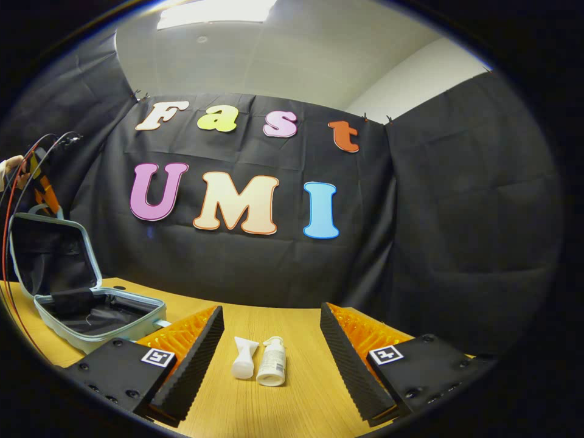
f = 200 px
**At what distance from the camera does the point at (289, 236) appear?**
87 cm

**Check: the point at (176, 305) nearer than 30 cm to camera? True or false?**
false

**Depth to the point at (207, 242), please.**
78 cm

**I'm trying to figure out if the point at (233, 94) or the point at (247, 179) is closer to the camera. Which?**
the point at (247, 179)

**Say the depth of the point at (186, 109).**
97 cm

